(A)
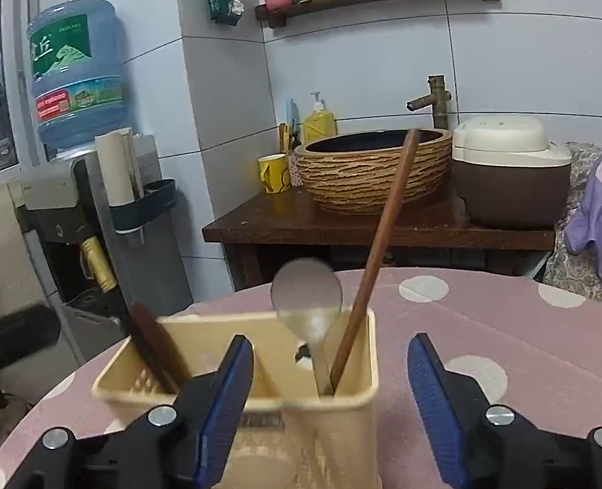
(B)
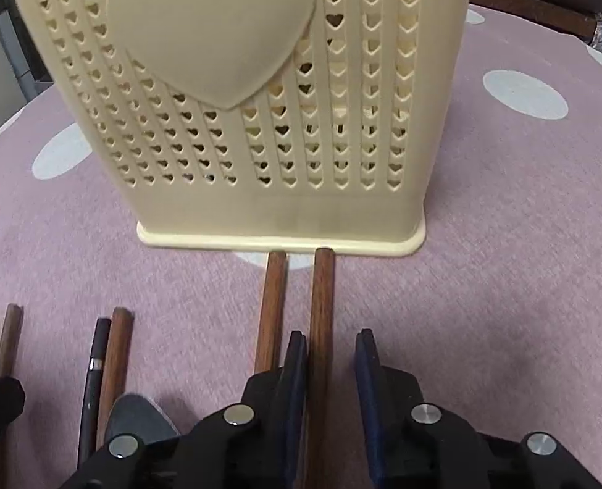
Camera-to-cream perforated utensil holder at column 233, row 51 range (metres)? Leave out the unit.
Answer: 0.090
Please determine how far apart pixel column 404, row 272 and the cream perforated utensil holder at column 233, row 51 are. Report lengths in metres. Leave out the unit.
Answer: 0.104
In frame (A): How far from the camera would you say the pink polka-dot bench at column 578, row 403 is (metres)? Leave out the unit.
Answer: 0.251
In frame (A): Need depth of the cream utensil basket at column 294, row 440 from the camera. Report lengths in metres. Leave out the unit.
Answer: 0.154
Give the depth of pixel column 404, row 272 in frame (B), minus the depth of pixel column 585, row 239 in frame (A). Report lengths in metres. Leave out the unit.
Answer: -0.386
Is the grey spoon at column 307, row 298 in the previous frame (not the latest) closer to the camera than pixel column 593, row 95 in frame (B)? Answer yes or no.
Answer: yes
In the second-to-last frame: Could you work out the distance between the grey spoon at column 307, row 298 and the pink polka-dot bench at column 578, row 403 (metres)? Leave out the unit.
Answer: 0.278
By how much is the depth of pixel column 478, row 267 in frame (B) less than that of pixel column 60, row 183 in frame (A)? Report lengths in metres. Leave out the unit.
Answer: 0.623
